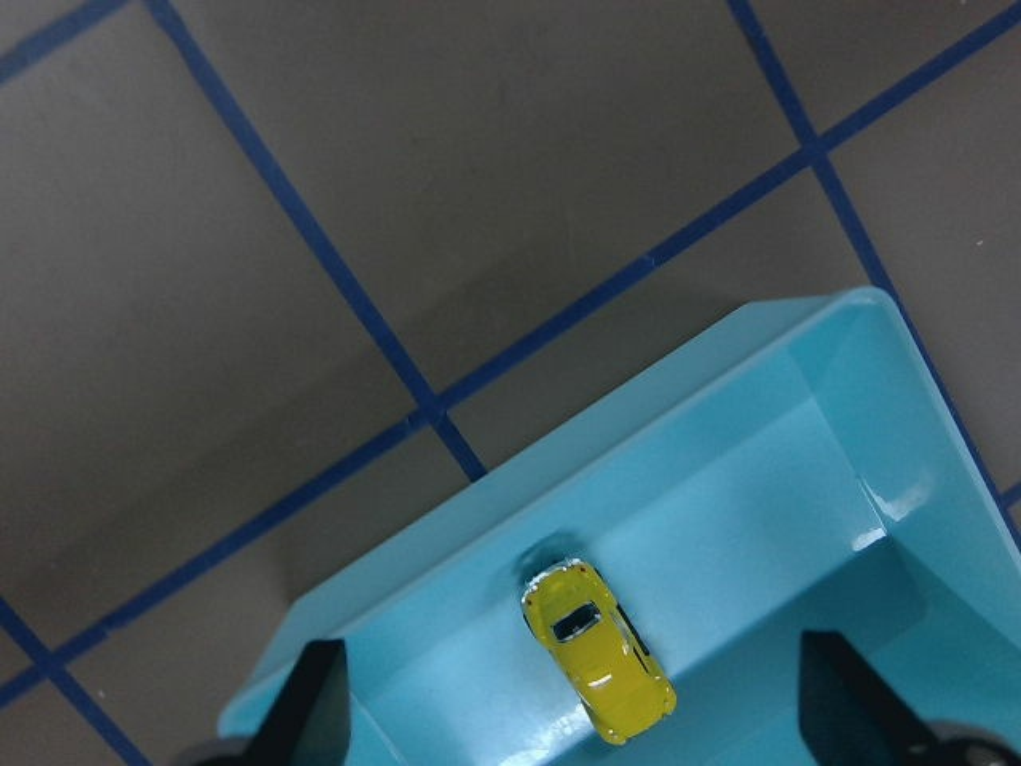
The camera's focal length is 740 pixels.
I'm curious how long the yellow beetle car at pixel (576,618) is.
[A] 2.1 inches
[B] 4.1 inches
B
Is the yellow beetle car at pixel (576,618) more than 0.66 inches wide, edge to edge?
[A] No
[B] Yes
B
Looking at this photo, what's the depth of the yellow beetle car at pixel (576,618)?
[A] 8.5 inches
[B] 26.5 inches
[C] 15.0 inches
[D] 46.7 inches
C
